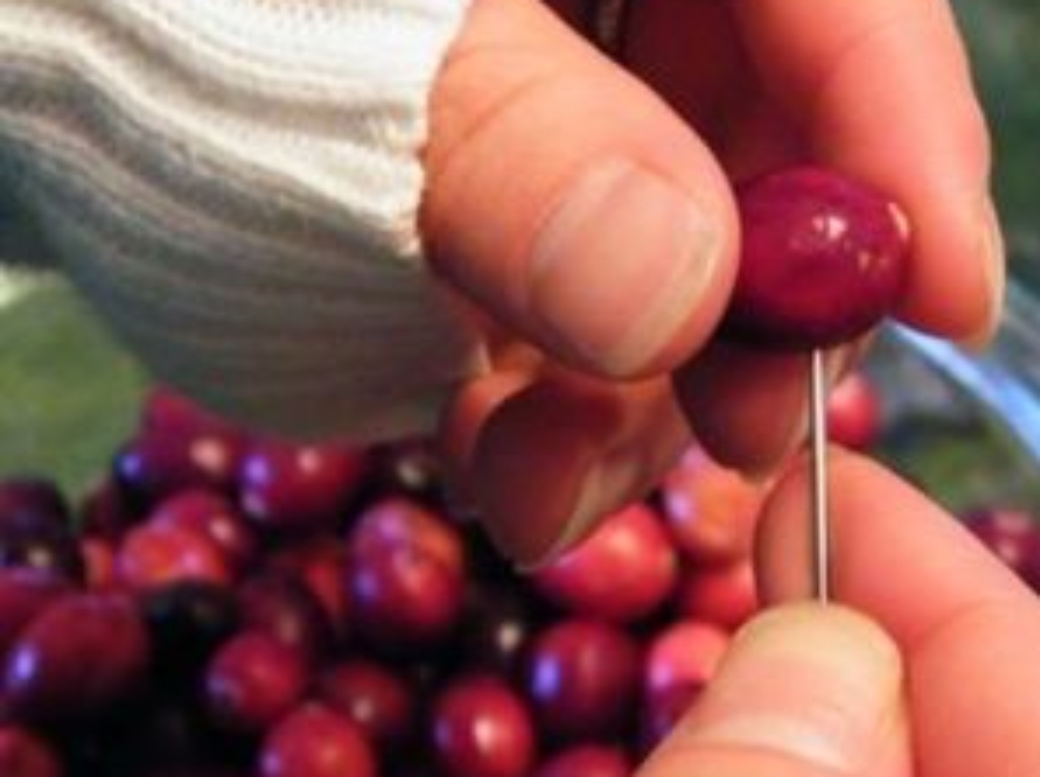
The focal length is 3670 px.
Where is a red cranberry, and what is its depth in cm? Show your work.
Position in the image: (814, 260)
Endpoints: (754, 344), (866, 187)
Apparent size = sqrt((866 - 754)**2 + (344 - 187)**2) = 193 px
True size ~ 1.6 cm
Distance from the camera = focal length * true size / apparent size = 3670 * 1.6 / 193 = 30.4 cm
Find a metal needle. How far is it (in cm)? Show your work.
Position in the image: (817, 474)
Endpoints: (817, 351), (821, 600)
Apparent size = sqrt((821 - 817)**2 + (600 - 351)**2) = 249 px
True size ~ 2.1 cm
Distance from the camera = focal length * true size / apparent size = 3670 * 2.1 / 249 = 31.0 cm
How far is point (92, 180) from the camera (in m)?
0.313
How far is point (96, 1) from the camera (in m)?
0.298
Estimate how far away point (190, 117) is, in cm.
30.0
